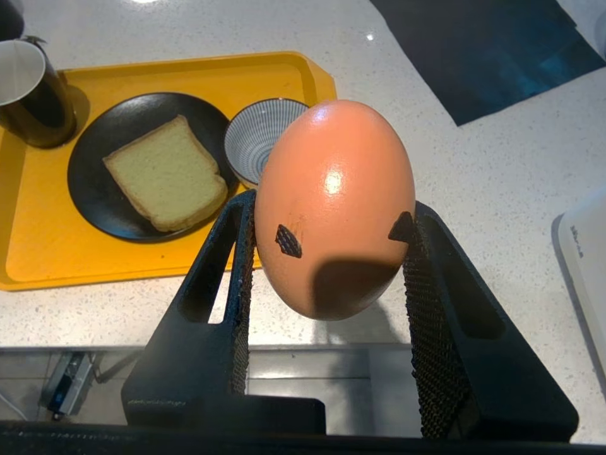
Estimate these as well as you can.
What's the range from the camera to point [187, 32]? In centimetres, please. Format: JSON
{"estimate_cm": 59.1}
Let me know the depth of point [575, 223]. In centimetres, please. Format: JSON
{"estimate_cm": 41.8}
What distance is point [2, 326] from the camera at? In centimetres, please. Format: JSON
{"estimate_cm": 41.6}
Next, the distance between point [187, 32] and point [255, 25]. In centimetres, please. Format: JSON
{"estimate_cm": 9.9}
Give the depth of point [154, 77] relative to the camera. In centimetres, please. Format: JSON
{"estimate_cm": 55.2}
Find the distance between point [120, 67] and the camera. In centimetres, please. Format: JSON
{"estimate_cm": 54.2}
